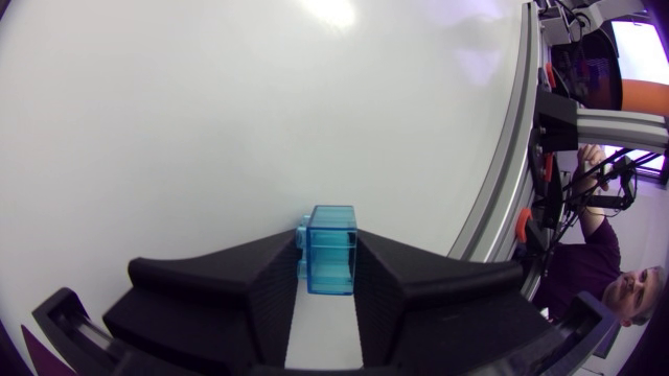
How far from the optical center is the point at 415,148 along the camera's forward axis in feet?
0.512

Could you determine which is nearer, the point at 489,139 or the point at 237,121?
the point at 237,121

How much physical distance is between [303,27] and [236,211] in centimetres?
10.6

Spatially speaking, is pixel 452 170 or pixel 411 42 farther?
pixel 452 170

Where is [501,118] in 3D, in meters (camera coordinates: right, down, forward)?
(0.202, -0.059, 0.212)

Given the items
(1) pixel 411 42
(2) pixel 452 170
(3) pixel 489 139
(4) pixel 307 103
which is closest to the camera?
(4) pixel 307 103

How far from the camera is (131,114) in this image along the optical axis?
85 mm

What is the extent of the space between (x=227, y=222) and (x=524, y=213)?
0.871ft

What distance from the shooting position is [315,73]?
0.399ft

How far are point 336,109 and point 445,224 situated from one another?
0.447ft

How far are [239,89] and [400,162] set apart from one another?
10.8cm

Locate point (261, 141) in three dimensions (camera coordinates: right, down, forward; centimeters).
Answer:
(-3.1, -1.4, 11.4)

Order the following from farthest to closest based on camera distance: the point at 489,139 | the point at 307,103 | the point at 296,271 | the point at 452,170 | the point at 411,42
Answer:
1. the point at 489,139
2. the point at 452,170
3. the point at 411,42
4. the point at 307,103
5. the point at 296,271

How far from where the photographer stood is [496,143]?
0.684ft

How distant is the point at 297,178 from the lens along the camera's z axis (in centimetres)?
12.4

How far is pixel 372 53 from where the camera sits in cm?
13.5

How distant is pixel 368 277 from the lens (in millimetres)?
69

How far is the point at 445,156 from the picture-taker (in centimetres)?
17.1

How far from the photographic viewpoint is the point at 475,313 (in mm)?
35

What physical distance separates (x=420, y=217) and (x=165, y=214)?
6.56 inches

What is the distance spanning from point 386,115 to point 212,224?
4.67 inches

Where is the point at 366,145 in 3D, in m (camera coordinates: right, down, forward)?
(0.025, -0.015, 0.139)

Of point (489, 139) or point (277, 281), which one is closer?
point (277, 281)
